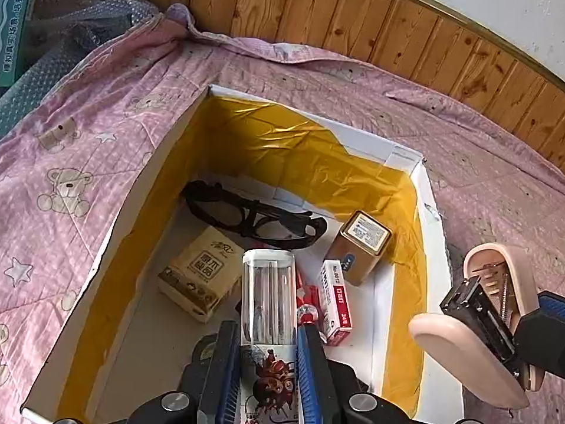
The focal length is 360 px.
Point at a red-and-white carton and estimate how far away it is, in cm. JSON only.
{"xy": [337, 302], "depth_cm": 30.0}
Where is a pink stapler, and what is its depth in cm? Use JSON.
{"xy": [480, 329], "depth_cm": 10.1}
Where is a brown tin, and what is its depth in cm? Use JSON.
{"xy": [363, 237], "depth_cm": 33.7}
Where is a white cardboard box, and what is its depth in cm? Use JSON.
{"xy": [439, 252], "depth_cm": 25.2}
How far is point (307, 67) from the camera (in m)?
0.62
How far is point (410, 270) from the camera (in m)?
0.30
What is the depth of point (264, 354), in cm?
11.7
